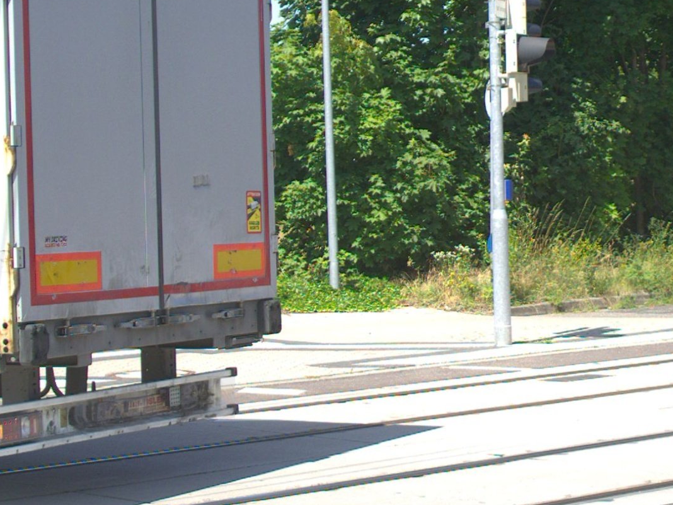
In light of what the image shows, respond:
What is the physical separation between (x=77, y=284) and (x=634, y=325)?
13.2m

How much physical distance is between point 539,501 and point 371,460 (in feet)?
6.93

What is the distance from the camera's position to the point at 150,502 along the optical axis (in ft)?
38.3

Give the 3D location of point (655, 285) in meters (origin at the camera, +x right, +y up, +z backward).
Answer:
(4.30, -0.44, -29.07)

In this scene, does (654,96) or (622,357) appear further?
(654,96)

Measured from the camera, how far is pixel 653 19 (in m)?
29.7

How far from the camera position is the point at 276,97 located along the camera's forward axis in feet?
39.9

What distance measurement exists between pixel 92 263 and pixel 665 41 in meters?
21.4

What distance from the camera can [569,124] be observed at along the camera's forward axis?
2966cm

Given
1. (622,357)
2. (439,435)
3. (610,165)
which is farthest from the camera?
(610,165)

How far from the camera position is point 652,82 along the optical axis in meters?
30.4

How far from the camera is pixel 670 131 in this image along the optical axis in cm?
3143

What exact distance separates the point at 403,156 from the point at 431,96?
919 millimetres

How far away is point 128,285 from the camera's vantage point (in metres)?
10.9

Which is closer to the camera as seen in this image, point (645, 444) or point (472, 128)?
point (645, 444)

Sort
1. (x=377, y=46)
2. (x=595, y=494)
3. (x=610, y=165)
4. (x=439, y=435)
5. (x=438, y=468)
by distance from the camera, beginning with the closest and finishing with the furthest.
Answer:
1. (x=595, y=494)
2. (x=438, y=468)
3. (x=439, y=435)
4. (x=377, y=46)
5. (x=610, y=165)

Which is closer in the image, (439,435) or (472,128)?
(439,435)

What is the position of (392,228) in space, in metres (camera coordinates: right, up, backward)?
(0.74, 0.31, -28.35)

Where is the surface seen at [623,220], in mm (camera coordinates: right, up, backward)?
(4023, 435, -30155)

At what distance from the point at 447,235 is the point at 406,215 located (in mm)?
630

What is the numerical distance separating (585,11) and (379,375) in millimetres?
12982

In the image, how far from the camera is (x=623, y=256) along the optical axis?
2912 centimetres

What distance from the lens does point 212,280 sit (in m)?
11.5
